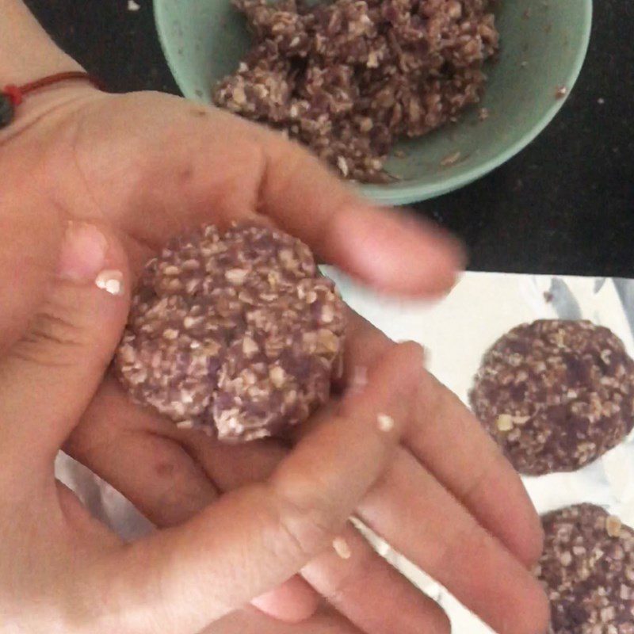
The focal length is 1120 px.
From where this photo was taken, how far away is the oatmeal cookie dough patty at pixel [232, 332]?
~28.5 centimetres
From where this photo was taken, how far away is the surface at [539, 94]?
~36.7 centimetres
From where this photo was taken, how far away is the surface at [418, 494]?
~30.3 centimetres
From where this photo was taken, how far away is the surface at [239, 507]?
~25.4 centimetres
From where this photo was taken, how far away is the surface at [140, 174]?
~32.5 centimetres
